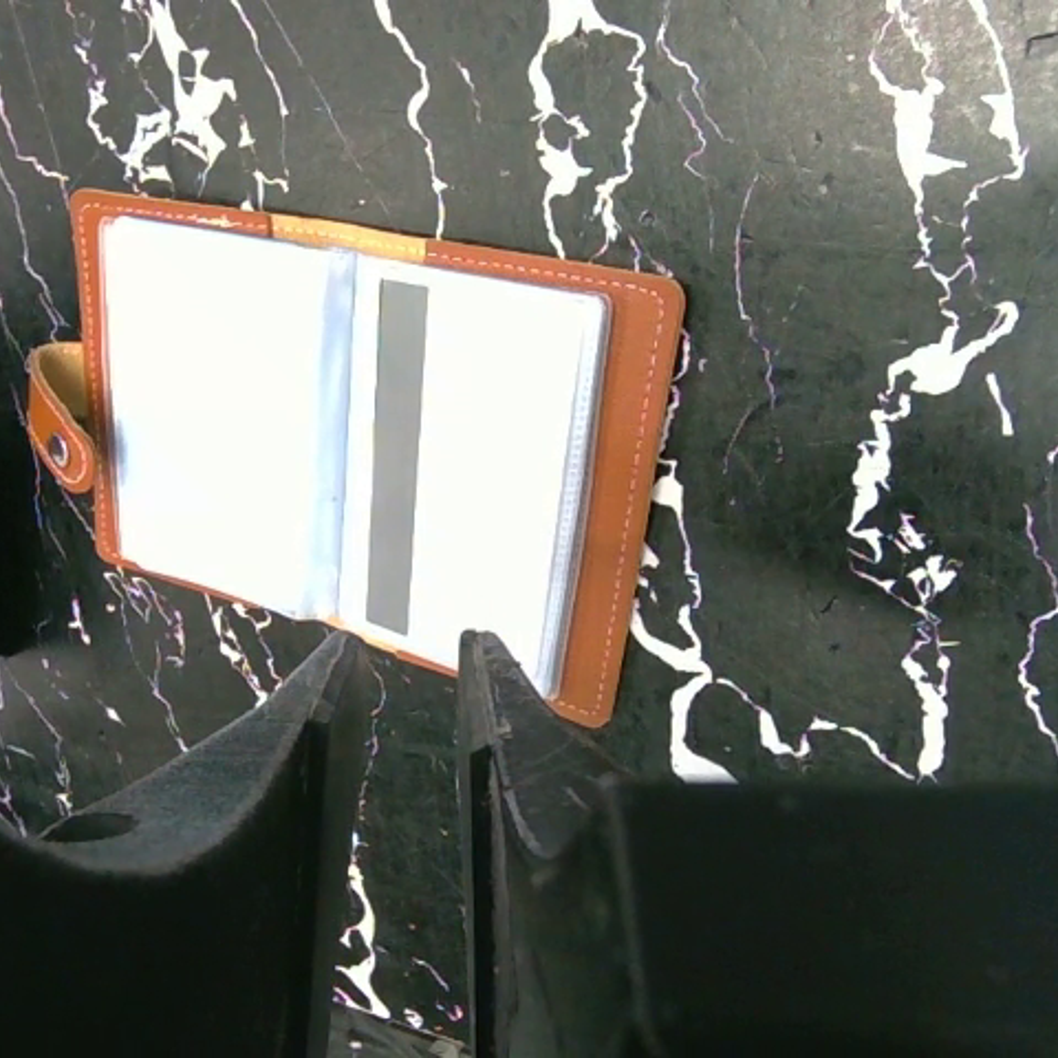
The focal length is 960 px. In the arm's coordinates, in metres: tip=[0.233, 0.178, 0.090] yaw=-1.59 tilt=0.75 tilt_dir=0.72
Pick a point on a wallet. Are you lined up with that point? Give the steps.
Wallet: pixel (347, 413)
Where the gripper would land, going straight down: (591, 526)
Offset right in the image ≈ -0.062 m
Offset up in the image ≈ 0.019 m
Image right, in the arm's axes = (cos(yaw), sin(yaw)) = (cos(-1.59), sin(-1.59)) = (-0.019, -1.000)
Image up, in the arm's axes = (-sin(yaw), cos(yaw)) = (1.000, -0.019)
Move = offset right * image right + offset up * image up = -0.062 * (-0.019, -1.000) + 0.019 * (1.000, -0.019) = (0.020, 0.062) m
Target = tip + move = (0.233, 0.178) + (0.020, 0.062) = (0.253, 0.240) m
Distance to move = sqrt(0.020^2 + 0.062^2) = 0.065 m
Lined up (within 0.02 m)? 0.065 >= 0.02, so no
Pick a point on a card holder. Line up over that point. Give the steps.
Card holder: pixel (67, 402)
Where the gripper would land, going straight down: (591, 526)
Offset right in the image ≈ -0.144 m
Offset up in the image ≈ 0.016 m
Image right, in the arm's axes = (cos(yaw), sin(yaw)) = (cos(-1.59), sin(-1.59)) = (-0.019, -1.000)
Image up, in the arm's axes = (-sin(yaw), cos(yaw)) = (1.000, -0.019)
Move = offset right * image right + offset up * image up = -0.144 * (-0.019, -1.000) + 0.016 * (1.000, -0.019) = (0.019, 0.144) m
Target = tip + move = (0.233, 0.178) + (0.019, 0.144) = (0.252, 0.322) m
Distance to move = sqrt(0.019^2 + 0.144^2) = 0.145 m
Already lined up (within 0.02 m)? 0.145 >= 0.02, so no
